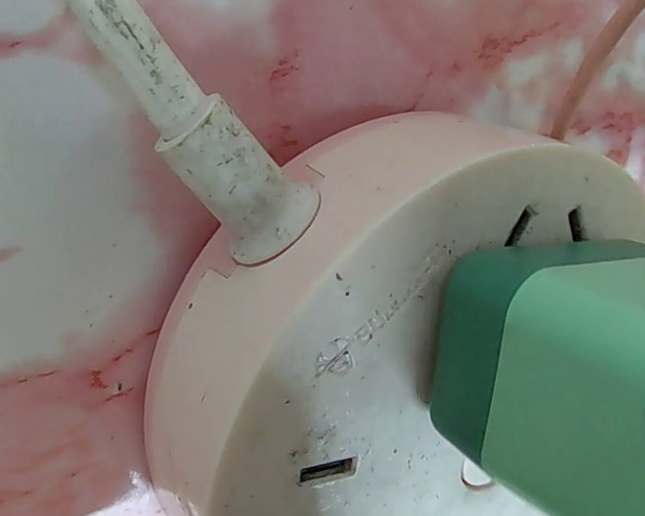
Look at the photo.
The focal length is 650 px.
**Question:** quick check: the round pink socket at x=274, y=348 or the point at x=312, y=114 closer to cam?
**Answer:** The round pink socket at x=274, y=348

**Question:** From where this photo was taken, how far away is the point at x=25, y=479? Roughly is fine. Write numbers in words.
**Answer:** Nine centimetres

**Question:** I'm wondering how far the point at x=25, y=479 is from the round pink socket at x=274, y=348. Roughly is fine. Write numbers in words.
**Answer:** Five centimetres

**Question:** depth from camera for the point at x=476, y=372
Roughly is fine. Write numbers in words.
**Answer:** Eight centimetres

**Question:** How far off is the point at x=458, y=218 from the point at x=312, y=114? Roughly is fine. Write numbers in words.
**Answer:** Three centimetres

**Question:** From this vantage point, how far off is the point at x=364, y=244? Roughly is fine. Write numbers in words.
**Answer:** Seven centimetres

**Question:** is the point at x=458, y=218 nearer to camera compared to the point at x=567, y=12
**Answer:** Yes

